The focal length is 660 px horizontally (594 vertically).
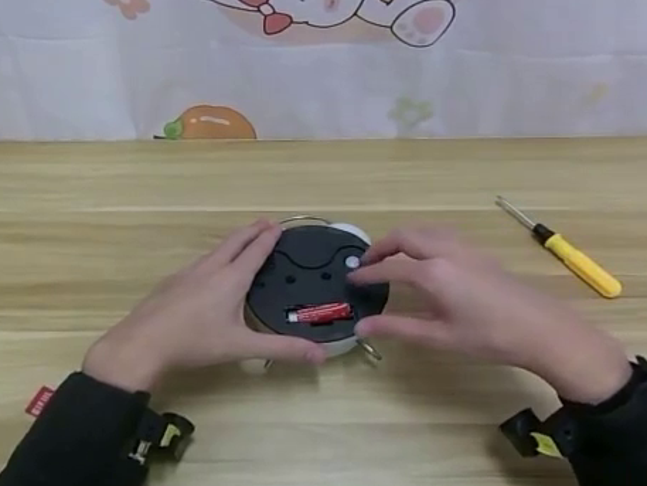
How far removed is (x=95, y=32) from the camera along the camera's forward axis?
576 millimetres

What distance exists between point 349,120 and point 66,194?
30.4 cm

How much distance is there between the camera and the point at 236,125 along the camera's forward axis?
2.272ft

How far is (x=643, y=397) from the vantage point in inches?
15.72

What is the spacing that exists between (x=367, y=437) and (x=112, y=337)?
20.8 cm

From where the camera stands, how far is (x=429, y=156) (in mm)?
700

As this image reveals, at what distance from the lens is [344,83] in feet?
2.11

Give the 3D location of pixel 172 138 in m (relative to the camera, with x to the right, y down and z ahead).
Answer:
(-0.164, -0.125, 0.698)

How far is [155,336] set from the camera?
0.44 m

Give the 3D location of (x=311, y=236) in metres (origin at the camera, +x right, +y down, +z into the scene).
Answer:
(-0.011, -0.007, 0.564)

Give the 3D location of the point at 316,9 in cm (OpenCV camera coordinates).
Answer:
(-0.5, -23.0, 56.4)

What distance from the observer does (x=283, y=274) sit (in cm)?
54.7

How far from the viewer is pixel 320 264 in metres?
0.55

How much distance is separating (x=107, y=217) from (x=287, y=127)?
0.22m

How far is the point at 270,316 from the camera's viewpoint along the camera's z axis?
52.5 centimetres
